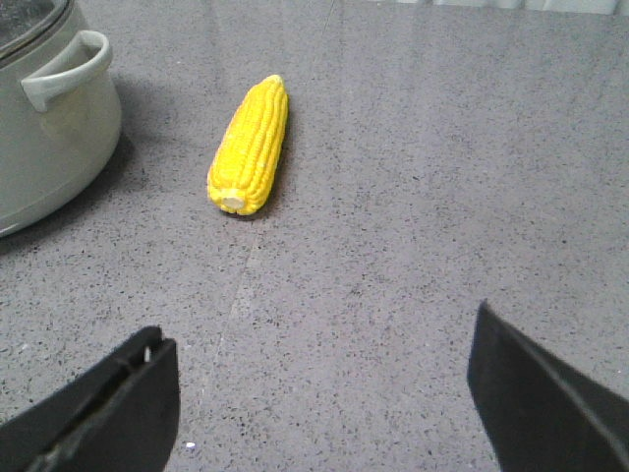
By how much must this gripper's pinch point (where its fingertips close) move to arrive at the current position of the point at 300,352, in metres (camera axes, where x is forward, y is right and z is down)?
(0.198, -0.010, 0.051)

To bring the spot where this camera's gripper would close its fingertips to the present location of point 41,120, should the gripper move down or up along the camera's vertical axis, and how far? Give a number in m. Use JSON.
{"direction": "up", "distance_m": 0.103}

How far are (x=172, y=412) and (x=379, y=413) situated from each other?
20.1 cm

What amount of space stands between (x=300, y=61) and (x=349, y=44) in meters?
0.071

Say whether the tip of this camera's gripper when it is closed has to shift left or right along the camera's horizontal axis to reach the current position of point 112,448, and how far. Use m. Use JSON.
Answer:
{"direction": "left", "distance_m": 0.037}

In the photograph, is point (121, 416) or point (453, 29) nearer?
point (121, 416)

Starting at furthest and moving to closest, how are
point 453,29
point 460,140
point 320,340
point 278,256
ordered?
1. point 453,29
2. point 460,140
3. point 278,256
4. point 320,340

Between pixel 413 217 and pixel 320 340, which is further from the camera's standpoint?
pixel 413 217

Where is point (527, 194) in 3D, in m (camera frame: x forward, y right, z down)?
(0.411, 0.182, -0.026)

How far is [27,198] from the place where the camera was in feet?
1.153

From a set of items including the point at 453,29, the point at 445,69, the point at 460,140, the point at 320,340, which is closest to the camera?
the point at 320,340

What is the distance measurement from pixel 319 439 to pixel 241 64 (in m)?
0.427

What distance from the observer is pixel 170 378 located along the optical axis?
0.111 meters

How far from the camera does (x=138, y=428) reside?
0.309ft

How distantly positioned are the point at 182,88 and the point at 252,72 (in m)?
0.081

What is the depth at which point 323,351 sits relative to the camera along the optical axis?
12.39 inches

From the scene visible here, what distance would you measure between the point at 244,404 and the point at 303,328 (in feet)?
0.202

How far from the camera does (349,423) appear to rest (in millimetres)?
284

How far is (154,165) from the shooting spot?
1.452 ft

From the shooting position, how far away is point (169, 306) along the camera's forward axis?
339 millimetres

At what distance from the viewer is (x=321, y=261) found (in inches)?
14.38

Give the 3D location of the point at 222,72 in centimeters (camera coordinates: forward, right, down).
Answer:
(55.0, -10.1, -17.2)

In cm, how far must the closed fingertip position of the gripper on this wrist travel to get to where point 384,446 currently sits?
18.7

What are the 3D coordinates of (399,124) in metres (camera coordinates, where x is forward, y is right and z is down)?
(0.482, 0.088, -0.100)

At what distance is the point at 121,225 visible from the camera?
39.1cm

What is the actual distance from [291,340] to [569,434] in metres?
0.255

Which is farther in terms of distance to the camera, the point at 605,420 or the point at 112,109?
the point at 112,109
